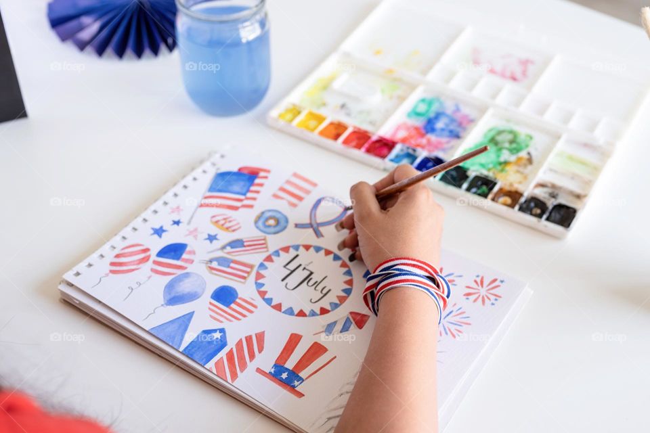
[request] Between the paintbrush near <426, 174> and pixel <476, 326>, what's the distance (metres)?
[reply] approximately 0.122 metres
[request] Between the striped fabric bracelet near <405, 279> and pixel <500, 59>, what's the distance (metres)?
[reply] approximately 0.338 metres
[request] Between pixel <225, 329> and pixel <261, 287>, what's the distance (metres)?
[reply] approximately 0.049 metres
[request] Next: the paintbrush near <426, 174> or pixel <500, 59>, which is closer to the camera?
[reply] the paintbrush near <426, 174>
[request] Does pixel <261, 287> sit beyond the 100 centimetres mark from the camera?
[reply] no
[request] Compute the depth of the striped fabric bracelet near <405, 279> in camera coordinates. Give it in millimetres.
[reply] approximately 785 millimetres
